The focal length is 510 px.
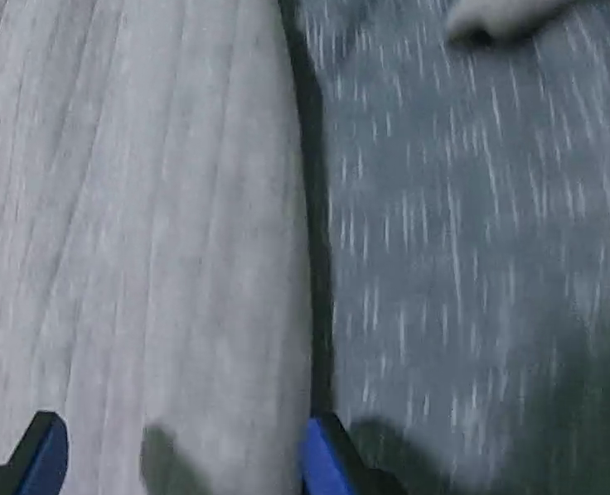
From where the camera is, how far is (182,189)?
16.5 centimetres

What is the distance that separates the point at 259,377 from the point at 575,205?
0.10 metres

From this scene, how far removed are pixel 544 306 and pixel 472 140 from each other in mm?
56

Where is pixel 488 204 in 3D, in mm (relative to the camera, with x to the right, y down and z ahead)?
(55, -13, 144)

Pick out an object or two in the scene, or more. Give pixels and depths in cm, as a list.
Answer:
- long pale-grey ribbed knit garment (54,189): 19.6 cm

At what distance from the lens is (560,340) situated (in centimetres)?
12.4

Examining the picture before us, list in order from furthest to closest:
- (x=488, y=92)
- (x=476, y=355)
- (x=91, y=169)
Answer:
1. (x=91, y=169)
2. (x=488, y=92)
3. (x=476, y=355)

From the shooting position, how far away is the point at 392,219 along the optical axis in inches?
6.09

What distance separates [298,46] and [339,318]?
106 mm

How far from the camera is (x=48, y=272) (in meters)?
0.18

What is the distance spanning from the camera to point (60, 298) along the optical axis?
0.580ft

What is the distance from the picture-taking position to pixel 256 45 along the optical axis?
0.571 ft

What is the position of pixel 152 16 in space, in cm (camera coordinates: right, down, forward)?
(-5.9, -10.0, 19.5)

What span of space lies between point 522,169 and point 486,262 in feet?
0.10

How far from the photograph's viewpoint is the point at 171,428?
0.14 metres

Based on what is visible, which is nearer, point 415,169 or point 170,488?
point 170,488

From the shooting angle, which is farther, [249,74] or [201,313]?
[249,74]

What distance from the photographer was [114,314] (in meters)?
0.16
